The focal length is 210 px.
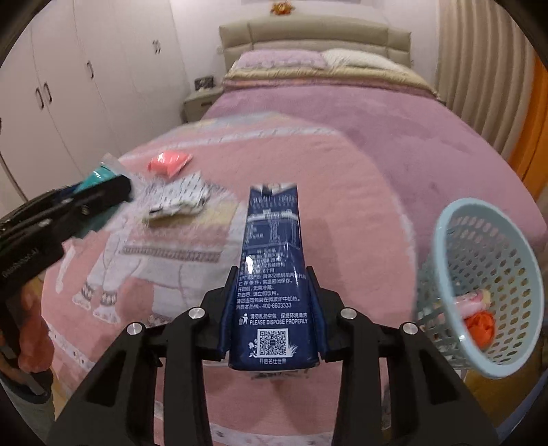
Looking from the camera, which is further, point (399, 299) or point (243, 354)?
point (399, 299)

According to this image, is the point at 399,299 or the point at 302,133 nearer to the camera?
the point at 399,299

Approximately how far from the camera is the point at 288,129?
0.317 meters

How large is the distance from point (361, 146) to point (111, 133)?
1.373 meters

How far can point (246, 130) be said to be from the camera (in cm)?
33.3

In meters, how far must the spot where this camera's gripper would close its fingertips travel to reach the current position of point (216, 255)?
0.076

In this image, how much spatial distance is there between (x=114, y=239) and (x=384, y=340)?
0.286 meters

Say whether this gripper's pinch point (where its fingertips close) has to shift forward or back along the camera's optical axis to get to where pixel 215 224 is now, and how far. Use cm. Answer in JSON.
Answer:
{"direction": "forward", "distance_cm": 7.8}

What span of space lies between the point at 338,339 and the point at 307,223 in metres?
0.131

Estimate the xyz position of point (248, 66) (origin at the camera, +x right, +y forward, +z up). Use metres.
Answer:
(-0.189, 1.213, 1.144)

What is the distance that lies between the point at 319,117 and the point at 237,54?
137.5cm

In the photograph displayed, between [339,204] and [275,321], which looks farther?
[339,204]

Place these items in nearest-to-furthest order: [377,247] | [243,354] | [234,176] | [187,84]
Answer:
[243,354]
[377,247]
[234,176]
[187,84]

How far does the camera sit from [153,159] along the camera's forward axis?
281 mm

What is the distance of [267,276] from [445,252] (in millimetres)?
197

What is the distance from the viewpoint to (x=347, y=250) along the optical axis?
0.549 ft

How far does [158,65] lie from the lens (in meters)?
1.232

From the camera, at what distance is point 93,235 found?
22.1 cm

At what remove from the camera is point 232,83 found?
1.212m

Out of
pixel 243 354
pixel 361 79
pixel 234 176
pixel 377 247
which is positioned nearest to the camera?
pixel 243 354

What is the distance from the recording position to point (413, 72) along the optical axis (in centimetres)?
122.3

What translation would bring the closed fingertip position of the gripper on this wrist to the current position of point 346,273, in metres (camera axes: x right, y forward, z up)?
(0.055, 0.025, -0.002)

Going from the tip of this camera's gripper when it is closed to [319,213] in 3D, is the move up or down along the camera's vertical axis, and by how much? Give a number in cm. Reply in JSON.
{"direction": "up", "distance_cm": 4.6}

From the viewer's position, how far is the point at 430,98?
1.100 m

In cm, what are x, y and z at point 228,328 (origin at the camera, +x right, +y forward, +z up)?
(-1.8, 7.2, -4.0)

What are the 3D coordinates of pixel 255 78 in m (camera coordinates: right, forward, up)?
(-0.128, 1.188, 0.992)

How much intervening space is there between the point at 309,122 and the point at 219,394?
0.376 meters
